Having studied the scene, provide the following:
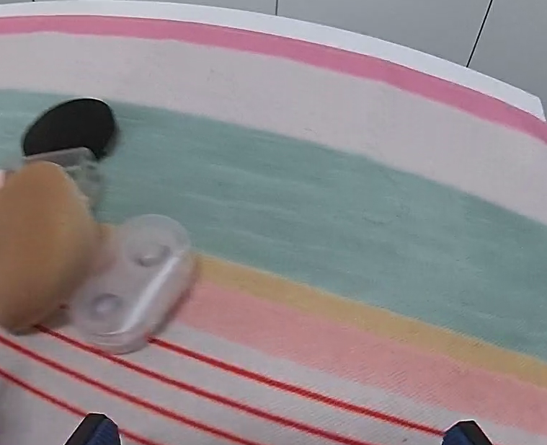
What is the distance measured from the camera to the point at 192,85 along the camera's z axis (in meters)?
0.27

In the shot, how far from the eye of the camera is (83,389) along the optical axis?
144 millimetres

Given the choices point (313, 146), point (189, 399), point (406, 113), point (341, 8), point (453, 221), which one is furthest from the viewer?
point (341, 8)

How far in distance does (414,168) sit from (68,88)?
22.1 centimetres

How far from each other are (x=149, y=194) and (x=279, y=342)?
0.312ft

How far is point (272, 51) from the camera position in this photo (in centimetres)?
29.6

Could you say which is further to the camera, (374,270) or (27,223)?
(374,270)

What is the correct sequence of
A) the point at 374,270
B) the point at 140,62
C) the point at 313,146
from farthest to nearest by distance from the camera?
the point at 140,62, the point at 313,146, the point at 374,270

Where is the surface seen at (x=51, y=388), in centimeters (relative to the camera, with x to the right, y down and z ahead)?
(-8.4, 5.9, 14.4)

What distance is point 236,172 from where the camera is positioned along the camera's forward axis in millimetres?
218

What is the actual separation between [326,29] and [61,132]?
0.702 ft

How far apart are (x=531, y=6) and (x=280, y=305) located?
919mm

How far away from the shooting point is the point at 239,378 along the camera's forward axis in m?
0.15

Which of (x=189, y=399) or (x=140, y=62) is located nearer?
(x=189, y=399)

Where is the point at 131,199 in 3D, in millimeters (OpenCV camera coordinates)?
(-67, -12, 203)

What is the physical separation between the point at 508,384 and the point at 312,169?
136 millimetres

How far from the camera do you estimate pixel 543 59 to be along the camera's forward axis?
800mm

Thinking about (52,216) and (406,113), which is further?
(406,113)

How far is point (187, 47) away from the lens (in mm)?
297

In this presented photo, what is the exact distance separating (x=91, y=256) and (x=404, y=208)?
5.66 inches

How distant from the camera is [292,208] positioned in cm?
20.5

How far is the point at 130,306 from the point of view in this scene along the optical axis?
158 millimetres

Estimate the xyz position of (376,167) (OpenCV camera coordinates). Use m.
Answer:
(0.053, -0.029, 0.227)
